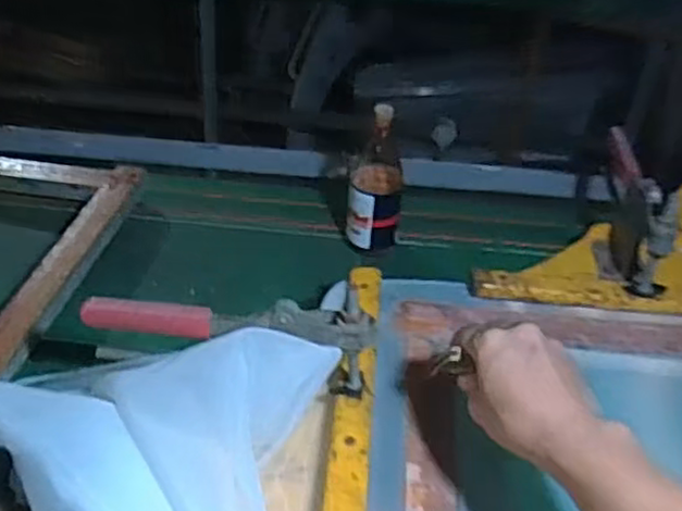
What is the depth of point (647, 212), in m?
0.775
